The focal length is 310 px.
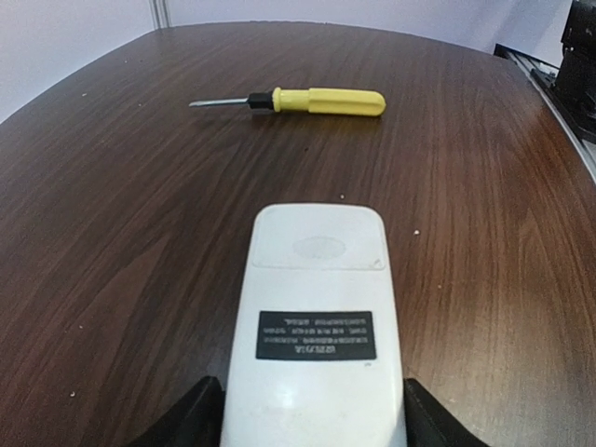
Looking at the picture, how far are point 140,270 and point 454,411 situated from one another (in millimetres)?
144

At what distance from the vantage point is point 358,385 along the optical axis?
83 mm

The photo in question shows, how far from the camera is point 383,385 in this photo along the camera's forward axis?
8.2 centimetres

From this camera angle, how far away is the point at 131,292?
12.4cm

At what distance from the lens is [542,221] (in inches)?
5.91

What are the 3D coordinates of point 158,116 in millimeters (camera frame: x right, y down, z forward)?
(-123, -97, 231)

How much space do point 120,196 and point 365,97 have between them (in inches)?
6.99

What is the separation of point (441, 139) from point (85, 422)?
257 millimetres

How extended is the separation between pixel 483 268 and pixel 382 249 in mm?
57

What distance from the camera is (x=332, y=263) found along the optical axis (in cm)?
11.2

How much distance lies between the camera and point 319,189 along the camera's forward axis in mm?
166

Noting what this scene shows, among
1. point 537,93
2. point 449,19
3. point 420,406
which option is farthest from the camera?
point 449,19

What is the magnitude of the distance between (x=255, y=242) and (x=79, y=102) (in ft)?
1.098

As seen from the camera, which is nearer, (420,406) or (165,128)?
(420,406)

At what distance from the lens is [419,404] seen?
0.247 ft

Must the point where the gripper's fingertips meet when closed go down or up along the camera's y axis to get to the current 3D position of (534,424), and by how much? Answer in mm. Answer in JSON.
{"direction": "down", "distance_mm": 20}

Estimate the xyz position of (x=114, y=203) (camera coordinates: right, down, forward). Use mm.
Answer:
(-114, -17, 163)

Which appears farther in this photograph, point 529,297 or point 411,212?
point 411,212

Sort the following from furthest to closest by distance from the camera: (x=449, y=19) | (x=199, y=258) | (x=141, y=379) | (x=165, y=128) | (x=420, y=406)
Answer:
1. (x=449, y=19)
2. (x=165, y=128)
3. (x=199, y=258)
4. (x=141, y=379)
5. (x=420, y=406)

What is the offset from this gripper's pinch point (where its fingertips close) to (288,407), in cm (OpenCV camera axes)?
(-0.6, -0.4, -1.5)

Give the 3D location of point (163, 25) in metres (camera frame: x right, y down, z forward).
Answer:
(-0.324, -0.471, 0.557)

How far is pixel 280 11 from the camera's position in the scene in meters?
0.496

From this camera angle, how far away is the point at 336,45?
1.160ft

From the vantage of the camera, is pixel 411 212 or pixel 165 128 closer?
pixel 411 212

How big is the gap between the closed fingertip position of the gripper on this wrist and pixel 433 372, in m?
0.047

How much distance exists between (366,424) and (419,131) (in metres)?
0.193

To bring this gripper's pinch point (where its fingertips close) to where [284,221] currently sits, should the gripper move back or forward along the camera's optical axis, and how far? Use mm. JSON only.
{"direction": "forward", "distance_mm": 33}
